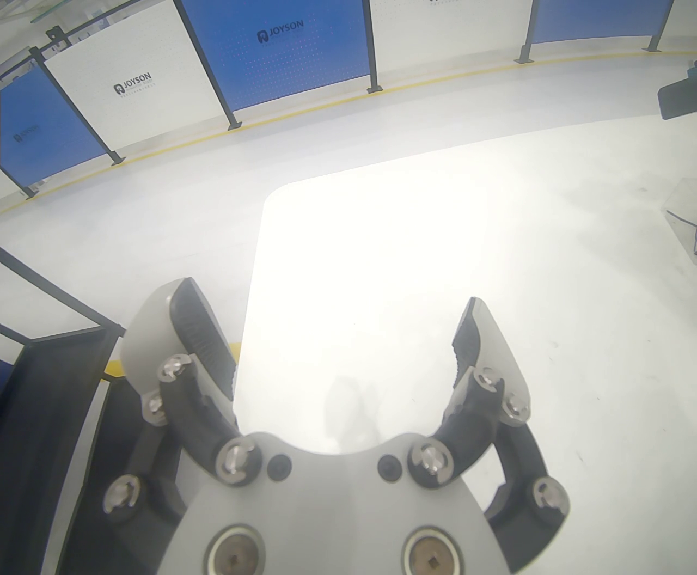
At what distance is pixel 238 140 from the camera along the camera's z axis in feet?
7.99

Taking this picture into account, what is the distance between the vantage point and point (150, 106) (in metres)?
2.44

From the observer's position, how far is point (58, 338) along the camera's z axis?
756 millimetres

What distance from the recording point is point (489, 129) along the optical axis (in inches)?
66.35

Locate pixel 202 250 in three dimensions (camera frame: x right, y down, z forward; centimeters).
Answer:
(-83.4, -22.9, 158.5)

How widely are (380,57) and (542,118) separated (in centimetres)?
152.7

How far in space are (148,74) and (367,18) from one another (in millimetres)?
2041

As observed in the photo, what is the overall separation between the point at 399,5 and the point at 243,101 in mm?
1613

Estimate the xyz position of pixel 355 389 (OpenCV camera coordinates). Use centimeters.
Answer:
(1.5, 9.2, 23.4)

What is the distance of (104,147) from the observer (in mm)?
2704

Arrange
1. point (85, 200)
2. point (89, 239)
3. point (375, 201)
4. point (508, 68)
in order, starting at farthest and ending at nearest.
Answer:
point (85, 200) > point (508, 68) > point (89, 239) > point (375, 201)

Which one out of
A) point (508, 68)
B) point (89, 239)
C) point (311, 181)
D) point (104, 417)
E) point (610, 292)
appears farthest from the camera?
point (508, 68)

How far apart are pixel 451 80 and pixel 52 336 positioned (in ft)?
10.55

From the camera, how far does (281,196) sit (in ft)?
1.48

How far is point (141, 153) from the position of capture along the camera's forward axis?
9.285 ft

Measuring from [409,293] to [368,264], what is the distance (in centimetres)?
6.4

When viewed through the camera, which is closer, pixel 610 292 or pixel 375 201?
pixel 610 292

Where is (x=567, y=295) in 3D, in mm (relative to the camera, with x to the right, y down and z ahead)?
(224, 8, 245)

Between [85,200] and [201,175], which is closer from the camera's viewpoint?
[201,175]

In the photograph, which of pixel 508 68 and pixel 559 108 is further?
pixel 508 68

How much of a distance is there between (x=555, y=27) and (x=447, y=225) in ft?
11.14

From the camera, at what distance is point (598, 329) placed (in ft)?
0.72

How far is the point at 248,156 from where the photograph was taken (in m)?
2.18
